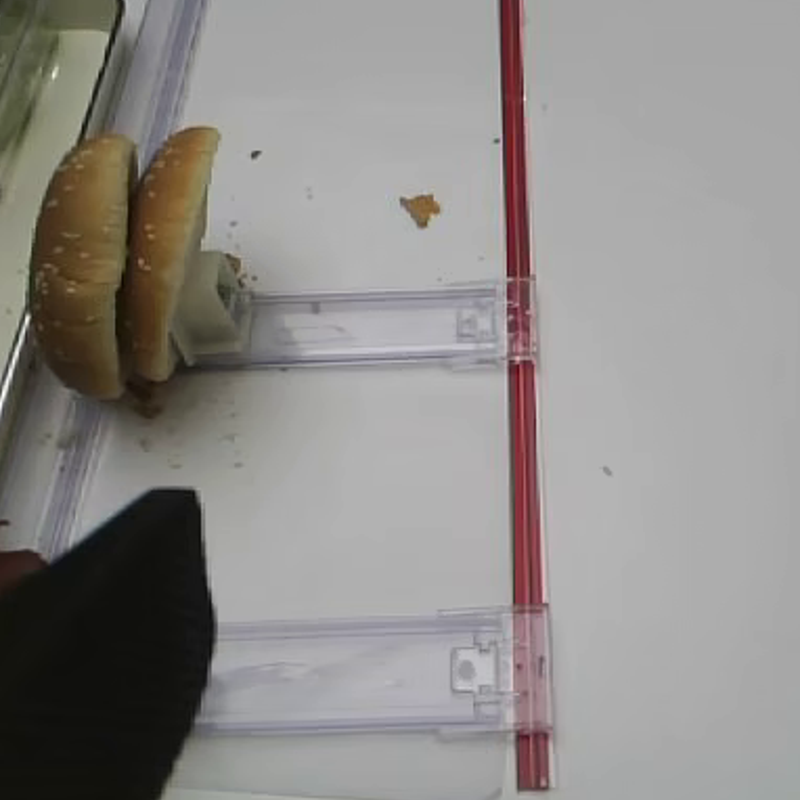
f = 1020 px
Distance from the claw tips to the red strip is estimated at 248 millimeters.
